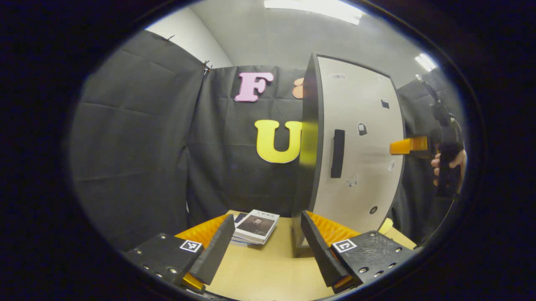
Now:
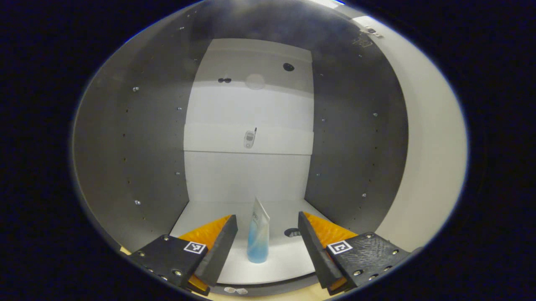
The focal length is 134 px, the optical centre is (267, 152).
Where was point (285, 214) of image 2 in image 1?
hidden
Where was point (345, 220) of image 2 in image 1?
hidden
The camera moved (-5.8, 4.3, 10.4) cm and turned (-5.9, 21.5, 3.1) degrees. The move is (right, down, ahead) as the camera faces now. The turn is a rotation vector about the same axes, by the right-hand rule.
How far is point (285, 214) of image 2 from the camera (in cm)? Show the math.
Match in image 1: hidden, so can't triangulate
Depth ≈ 32.7 cm
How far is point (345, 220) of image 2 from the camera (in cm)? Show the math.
Match in image 1: hidden, so can't triangulate
Depth ≈ 22.4 cm
